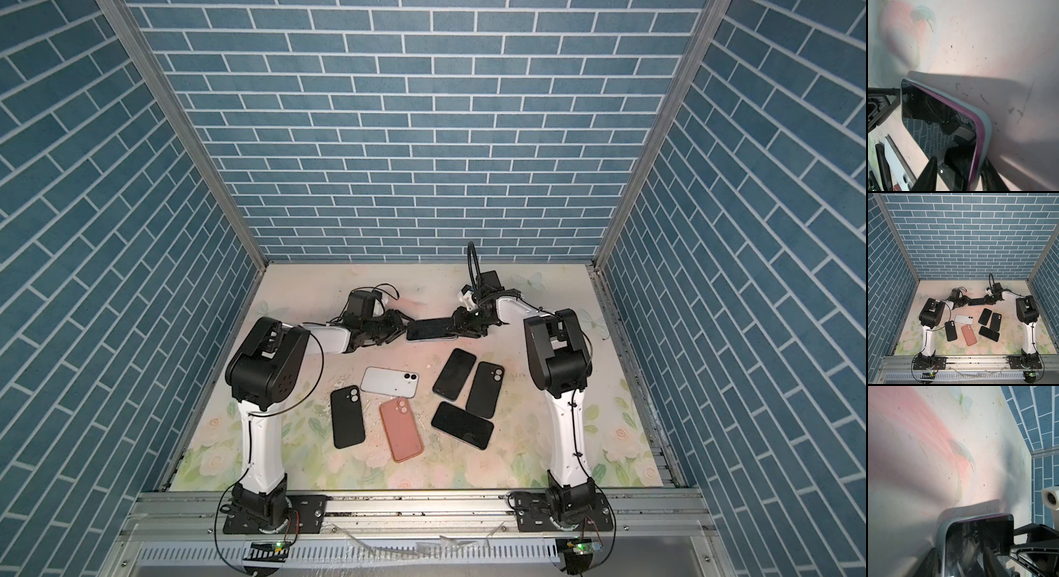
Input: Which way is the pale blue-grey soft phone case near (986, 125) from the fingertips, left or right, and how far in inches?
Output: Probably 1.0 inches to the right.
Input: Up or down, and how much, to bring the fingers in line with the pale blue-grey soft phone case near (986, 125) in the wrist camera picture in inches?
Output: It's 1.3 inches up.
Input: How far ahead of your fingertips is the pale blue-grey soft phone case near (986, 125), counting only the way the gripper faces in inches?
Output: 0.2 inches forward.
